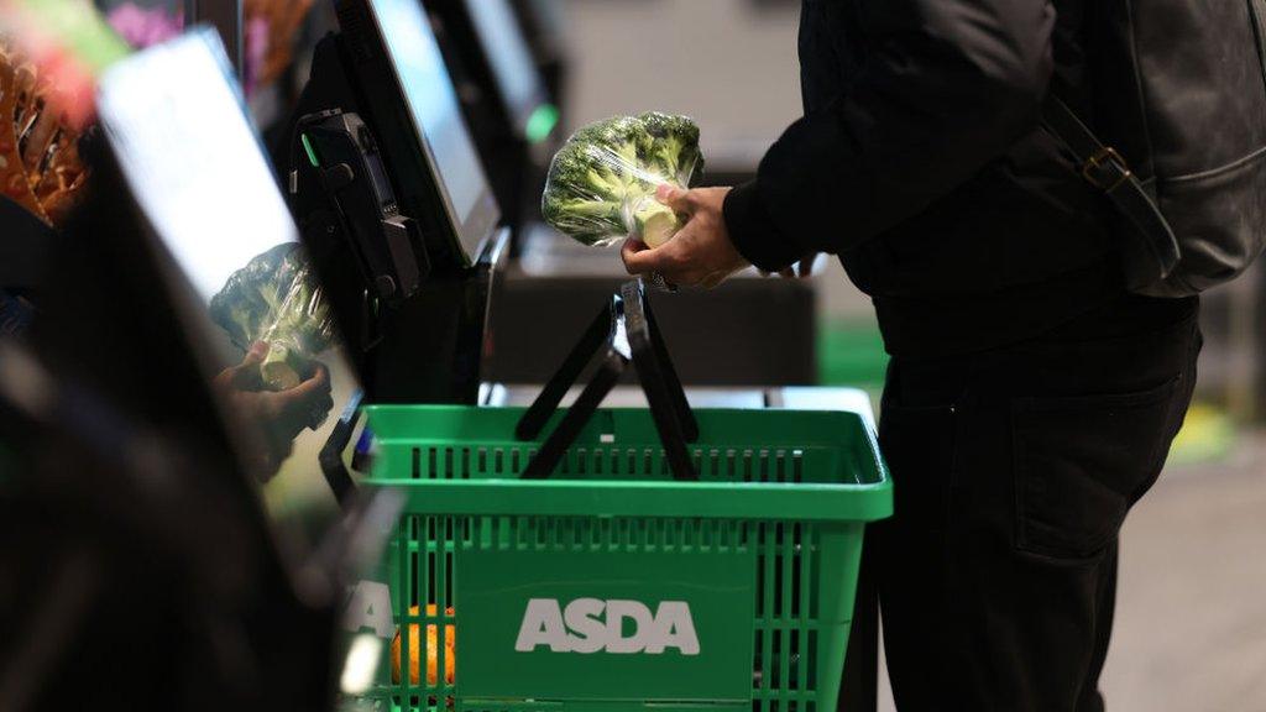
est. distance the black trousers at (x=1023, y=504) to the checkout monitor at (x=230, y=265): 2 feet
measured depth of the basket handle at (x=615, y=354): 6 feet
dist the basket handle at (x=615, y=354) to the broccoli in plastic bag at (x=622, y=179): 1 foot
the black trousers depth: 6 feet
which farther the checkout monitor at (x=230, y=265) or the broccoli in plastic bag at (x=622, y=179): the broccoli in plastic bag
